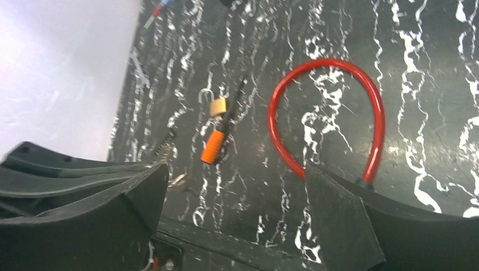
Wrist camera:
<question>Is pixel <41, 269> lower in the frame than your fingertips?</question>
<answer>yes</answer>
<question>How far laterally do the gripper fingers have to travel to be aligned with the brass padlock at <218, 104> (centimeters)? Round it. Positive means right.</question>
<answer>-3</answer>
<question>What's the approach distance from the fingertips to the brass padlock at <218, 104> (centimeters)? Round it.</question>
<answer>28</answer>
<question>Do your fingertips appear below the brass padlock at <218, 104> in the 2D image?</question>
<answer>yes</answer>
